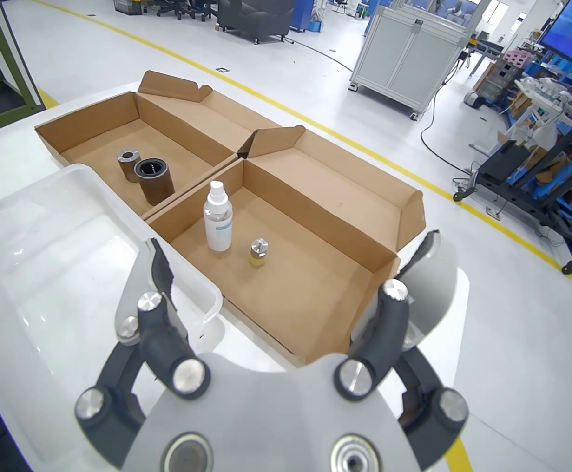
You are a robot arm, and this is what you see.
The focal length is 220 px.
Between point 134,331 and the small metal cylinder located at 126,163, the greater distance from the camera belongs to the small metal cylinder located at 126,163.
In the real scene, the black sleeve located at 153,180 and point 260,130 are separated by 8.1 inches, point to point.
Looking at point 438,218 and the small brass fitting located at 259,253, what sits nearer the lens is the small brass fitting located at 259,253.
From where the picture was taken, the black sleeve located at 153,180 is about 13.6 inches away.
